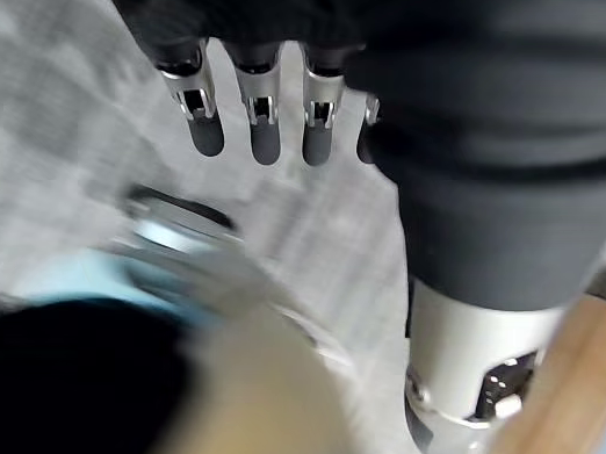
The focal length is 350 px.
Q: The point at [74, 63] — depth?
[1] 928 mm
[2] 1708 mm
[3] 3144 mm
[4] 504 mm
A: 4
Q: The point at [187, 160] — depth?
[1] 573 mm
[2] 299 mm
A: 1
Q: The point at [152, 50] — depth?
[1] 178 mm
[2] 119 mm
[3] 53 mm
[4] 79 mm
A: 2
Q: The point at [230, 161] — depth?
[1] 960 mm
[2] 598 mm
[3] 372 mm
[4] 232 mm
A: 2
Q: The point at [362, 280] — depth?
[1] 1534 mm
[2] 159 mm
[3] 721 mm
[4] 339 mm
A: 3
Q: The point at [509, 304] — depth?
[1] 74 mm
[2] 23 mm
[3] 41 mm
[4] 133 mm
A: 1
